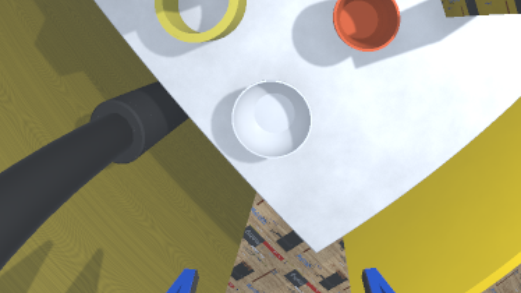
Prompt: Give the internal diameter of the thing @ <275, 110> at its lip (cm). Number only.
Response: 8.6

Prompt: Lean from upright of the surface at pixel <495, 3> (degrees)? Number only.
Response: 0

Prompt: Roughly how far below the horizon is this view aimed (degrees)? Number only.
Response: 69

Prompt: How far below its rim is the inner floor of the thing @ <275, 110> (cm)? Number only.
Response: 3.3

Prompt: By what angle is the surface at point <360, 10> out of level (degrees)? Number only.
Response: 0

